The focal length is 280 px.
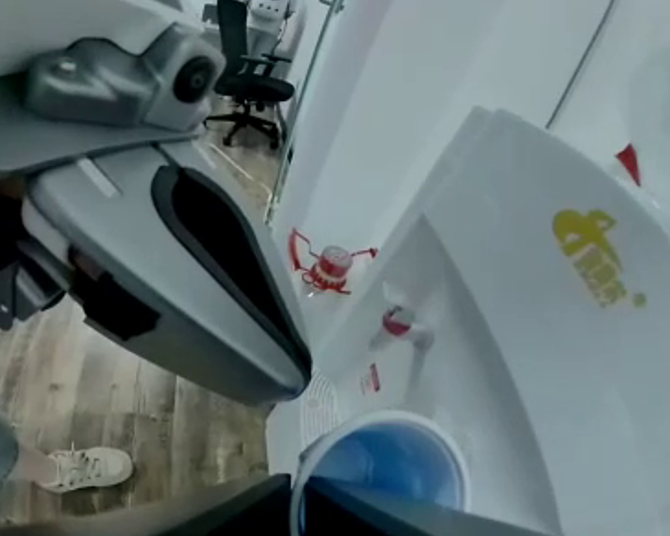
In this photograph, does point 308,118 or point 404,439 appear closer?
point 404,439

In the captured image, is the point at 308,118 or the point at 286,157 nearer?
the point at 308,118

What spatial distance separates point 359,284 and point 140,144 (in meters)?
0.264

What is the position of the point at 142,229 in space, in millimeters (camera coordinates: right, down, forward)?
(-46, -12, 60)

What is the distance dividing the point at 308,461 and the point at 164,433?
2.410ft

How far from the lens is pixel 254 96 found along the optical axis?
191.3cm

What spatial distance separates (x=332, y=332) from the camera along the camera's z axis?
36.6cm

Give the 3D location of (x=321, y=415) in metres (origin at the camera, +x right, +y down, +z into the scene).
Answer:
(-0.016, 0.208, 0.357)

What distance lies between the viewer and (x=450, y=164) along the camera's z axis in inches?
8.34

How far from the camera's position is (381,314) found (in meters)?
0.303

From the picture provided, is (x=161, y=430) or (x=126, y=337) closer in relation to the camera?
(x=126, y=337)

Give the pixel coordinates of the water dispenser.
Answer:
(588, 365)

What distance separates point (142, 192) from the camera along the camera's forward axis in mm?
67

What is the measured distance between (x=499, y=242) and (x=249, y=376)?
16.1cm

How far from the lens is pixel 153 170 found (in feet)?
0.248

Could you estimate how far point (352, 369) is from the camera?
0.358 m

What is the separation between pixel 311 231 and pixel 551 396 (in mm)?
715

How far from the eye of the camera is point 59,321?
2.119ft
